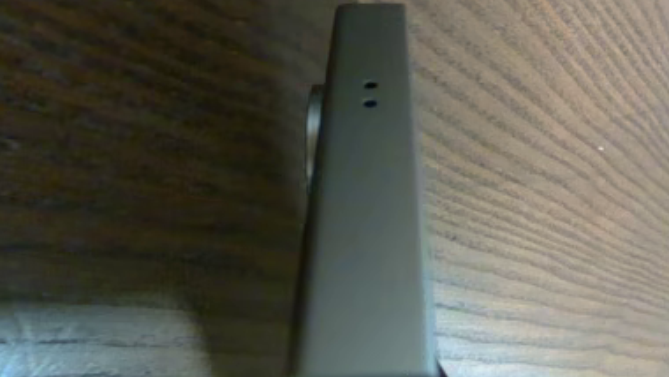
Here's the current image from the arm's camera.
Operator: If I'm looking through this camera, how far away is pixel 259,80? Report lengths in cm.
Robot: approximately 8.1cm
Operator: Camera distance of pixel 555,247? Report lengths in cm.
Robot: approximately 16.9cm
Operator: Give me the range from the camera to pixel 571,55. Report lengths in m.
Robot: approximately 0.126m
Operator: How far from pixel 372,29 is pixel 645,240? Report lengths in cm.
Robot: approximately 18.9cm
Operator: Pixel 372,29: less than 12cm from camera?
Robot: yes
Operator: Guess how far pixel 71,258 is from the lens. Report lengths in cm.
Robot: approximately 7.7cm
